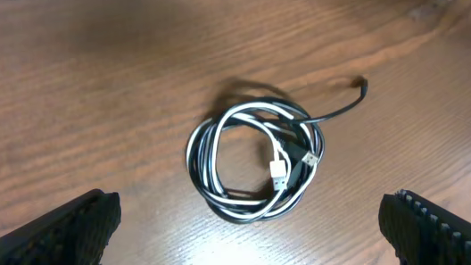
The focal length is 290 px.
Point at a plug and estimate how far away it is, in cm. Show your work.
Pixel: (278, 170)
Edge pixels: (277, 160), (279, 190)
Size in the image = sqrt((279 - 277)**2 + (190 - 160)**2) = 30 px
Physical size ~ 2.7 cm
Distance from the camera = focal length * physical size / size in the image = 290 * 2.7 / 30 = 26.1 cm
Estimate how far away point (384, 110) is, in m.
0.343
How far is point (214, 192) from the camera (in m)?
0.263
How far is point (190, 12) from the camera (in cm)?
29.7
